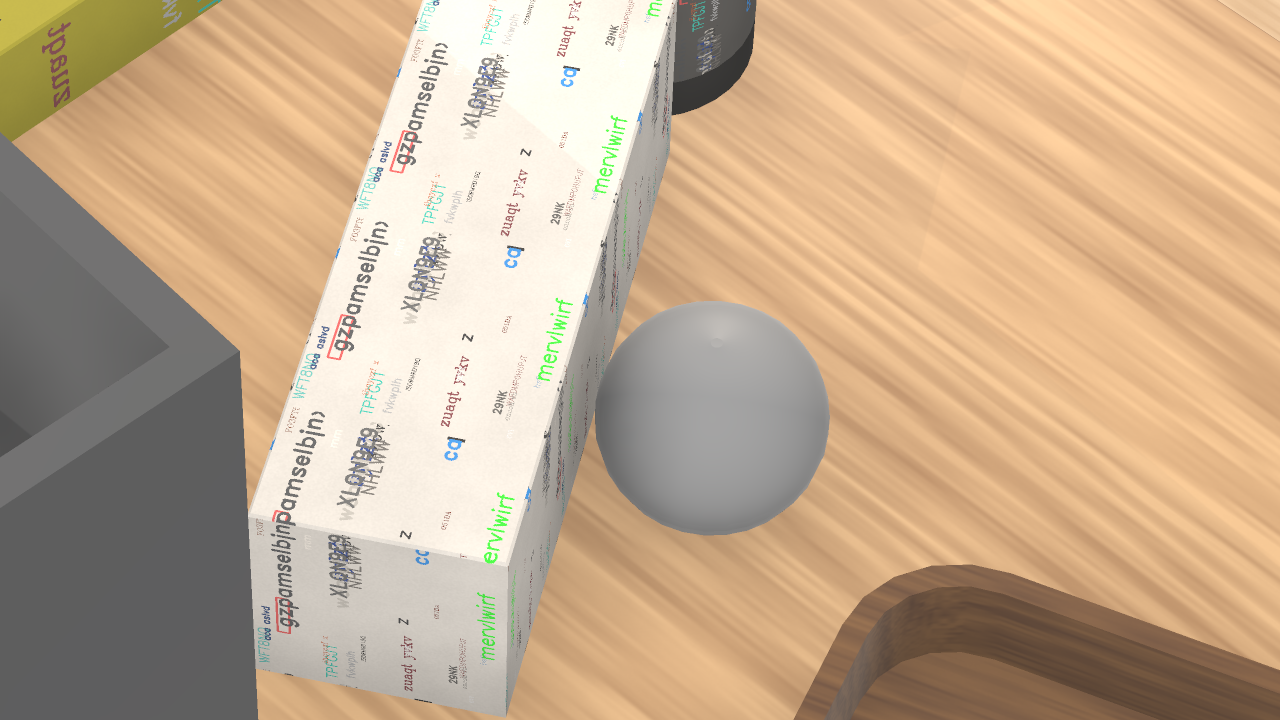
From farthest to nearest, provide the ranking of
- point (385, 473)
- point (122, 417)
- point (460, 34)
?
1. point (460, 34)
2. point (385, 473)
3. point (122, 417)

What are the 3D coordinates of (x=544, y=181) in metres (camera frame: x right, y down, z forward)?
(-0.027, -0.051, 1.452)

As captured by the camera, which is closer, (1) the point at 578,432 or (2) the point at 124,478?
(2) the point at 124,478

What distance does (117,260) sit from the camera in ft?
4.047

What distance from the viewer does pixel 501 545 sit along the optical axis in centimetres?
136.9

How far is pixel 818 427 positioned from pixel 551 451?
78mm

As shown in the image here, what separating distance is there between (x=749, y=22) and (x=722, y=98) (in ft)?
0.084

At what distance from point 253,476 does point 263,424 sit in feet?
0.063

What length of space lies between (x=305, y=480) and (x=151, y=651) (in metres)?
0.118

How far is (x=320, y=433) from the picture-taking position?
1391 mm

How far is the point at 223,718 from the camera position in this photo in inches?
52.00

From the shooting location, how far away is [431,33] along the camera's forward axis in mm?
1487

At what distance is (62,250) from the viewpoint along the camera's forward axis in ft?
4.056

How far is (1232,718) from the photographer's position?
1408mm

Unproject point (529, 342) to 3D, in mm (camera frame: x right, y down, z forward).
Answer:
(-31, -5, 1414)

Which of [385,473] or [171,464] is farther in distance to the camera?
[385,473]

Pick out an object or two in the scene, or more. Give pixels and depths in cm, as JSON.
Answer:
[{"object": "box", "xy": [462, 348], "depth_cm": 141.2}]

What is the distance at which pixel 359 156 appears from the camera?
155.1cm
